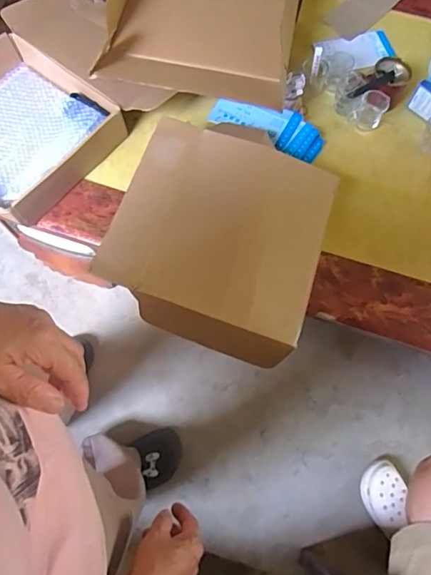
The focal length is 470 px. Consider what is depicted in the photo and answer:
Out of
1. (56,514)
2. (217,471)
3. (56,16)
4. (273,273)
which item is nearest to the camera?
(56,514)

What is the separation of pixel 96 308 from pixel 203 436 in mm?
433

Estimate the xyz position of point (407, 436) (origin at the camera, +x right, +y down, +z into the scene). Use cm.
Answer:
(47.2, 35.6, 119.9)

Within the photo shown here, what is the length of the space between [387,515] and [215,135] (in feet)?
2.961

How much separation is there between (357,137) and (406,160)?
0.354 ft

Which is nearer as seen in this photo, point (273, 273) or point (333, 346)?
point (273, 273)

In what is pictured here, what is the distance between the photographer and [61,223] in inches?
34.54

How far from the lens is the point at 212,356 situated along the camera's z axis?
1.256 metres

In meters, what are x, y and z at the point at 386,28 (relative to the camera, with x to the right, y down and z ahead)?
(0.399, -0.602, 1.010)

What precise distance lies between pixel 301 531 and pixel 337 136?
0.876 meters

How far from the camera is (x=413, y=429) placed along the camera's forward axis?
1201mm

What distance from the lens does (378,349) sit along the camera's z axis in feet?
4.043

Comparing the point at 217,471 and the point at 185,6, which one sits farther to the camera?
the point at 217,471

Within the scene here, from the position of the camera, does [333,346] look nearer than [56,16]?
No

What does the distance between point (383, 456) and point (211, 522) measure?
0.431 m

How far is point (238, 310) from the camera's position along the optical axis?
0.721m

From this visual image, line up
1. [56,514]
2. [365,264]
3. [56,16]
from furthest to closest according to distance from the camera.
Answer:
[56,16]
[365,264]
[56,514]

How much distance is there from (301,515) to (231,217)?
75.4cm

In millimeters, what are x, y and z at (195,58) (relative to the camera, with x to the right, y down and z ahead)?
(-39, -441, 852)

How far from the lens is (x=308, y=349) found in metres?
1.253

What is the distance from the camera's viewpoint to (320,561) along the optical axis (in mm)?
1122

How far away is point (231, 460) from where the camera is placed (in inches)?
46.93

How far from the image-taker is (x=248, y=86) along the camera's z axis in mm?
848
